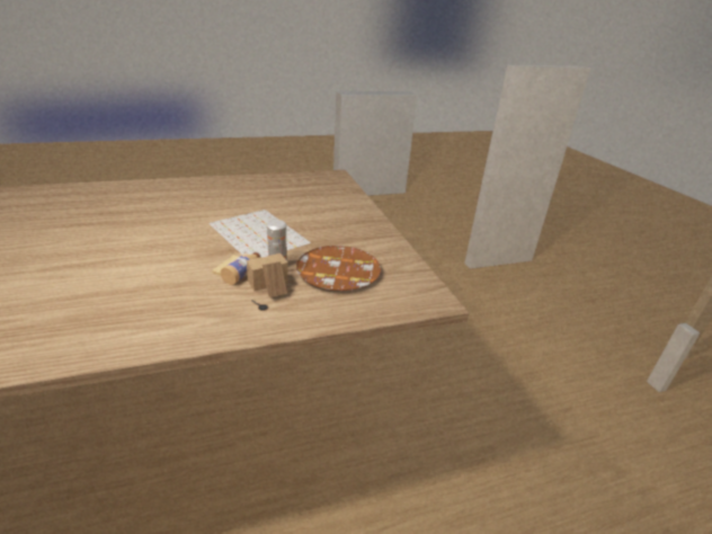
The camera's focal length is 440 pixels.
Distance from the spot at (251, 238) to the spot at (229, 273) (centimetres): 27.0
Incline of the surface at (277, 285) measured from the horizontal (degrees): 62
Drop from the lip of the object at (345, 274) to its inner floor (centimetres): 1.4
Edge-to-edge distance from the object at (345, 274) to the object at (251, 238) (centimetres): 6.6
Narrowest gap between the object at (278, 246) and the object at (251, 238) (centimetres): 3.9
